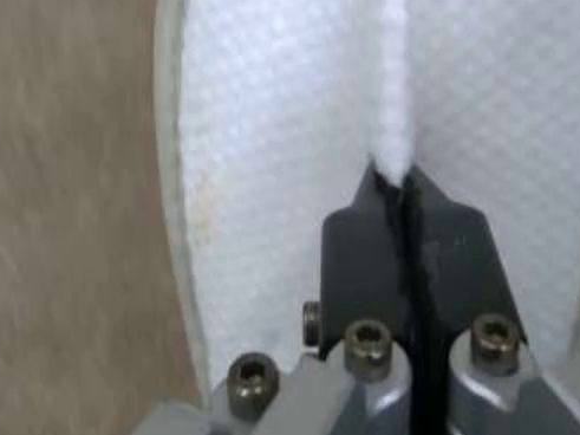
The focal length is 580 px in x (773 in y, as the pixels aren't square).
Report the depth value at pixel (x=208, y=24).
0.147 metres

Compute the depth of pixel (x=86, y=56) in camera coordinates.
0.299 metres

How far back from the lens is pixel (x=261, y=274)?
0.161 metres

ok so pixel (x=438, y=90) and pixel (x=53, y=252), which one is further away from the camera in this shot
Pixel (x=53, y=252)

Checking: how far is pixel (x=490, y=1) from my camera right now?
0.132 metres

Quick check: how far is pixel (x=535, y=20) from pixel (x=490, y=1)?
0.012 metres

